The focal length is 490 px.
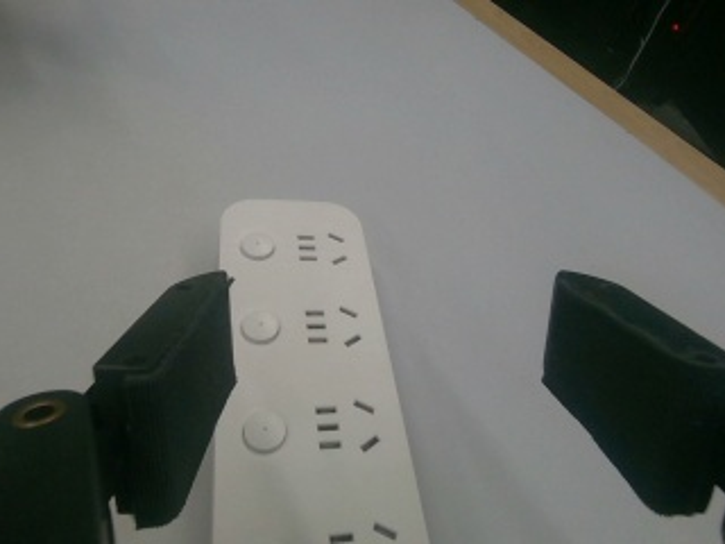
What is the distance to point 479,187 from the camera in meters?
0.343

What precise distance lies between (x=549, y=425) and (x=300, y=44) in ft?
1.149

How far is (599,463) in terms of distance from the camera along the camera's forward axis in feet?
0.748

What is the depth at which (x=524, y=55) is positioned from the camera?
502 millimetres

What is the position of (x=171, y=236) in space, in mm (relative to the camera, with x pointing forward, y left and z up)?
(251, 100, 18)

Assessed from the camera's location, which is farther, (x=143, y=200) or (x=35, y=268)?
(x=143, y=200)

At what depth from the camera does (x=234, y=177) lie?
0.954 ft

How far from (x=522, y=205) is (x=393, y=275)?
12.4 centimetres

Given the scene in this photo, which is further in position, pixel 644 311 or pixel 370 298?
pixel 370 298

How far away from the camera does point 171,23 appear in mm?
388

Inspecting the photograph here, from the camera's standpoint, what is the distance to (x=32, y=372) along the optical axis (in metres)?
0.190

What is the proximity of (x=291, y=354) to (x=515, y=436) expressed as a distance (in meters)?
0.112

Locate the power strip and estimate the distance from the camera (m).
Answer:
(309, 363), 0.188 m

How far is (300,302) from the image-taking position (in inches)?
8.10

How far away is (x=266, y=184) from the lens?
0.963 feet

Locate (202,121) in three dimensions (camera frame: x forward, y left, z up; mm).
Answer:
(318, 105, 99)

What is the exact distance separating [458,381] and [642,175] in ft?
0.905

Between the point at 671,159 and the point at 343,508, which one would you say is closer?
the point at 343,508
